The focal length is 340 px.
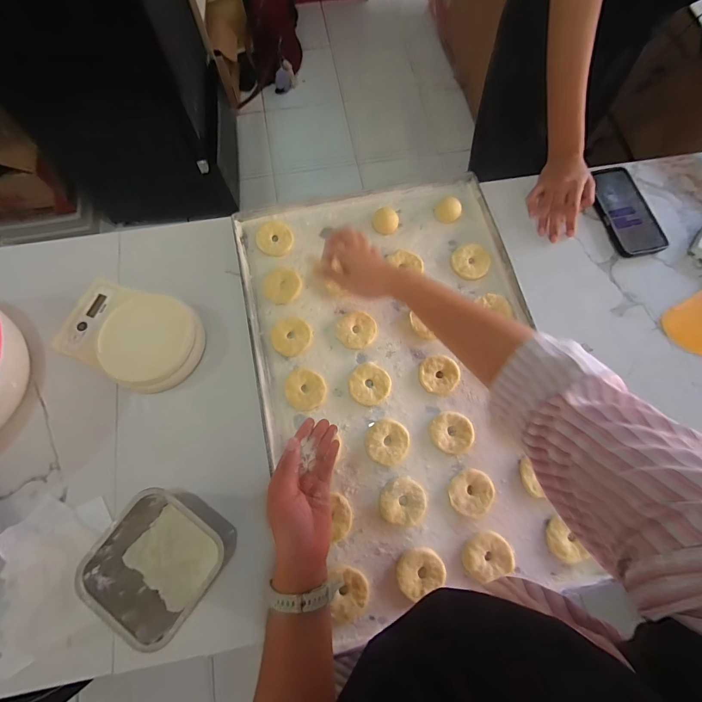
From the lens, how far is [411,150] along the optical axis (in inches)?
67.01

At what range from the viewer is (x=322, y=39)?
1821 millimetres

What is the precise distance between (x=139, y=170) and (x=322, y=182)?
72.0cm

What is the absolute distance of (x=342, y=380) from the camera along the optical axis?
1.625ft

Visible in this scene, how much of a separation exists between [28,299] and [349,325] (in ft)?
1.634

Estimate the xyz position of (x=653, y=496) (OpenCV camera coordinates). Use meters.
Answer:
(0.182, 0.087, 0.206)

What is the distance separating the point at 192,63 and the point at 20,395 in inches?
47.50

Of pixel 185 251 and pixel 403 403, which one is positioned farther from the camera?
pixel 185 251

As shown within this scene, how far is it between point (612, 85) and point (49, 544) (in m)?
1.284

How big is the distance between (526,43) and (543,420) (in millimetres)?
832

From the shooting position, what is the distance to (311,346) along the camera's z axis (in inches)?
19.94

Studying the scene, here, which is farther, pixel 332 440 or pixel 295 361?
pixel 295 361

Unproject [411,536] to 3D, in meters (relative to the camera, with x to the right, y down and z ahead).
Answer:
(0.077, 0.235, 0.435)

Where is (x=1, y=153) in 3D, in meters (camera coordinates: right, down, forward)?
(-1.122, -0.633, 1.097)

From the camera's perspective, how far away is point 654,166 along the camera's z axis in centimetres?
62.3

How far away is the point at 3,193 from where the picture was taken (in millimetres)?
1173

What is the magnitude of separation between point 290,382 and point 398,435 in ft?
0.543

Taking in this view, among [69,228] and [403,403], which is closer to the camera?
[403,403]

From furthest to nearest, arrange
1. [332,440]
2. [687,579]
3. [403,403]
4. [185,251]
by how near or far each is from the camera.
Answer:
[185,251]
[403,403]
[332,440]
[687,579]

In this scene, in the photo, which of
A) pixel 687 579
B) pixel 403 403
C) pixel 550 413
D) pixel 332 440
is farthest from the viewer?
pixel 403 403

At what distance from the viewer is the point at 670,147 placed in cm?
84.3

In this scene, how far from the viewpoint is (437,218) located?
1.864 feet

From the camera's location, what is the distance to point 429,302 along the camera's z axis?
393 mm
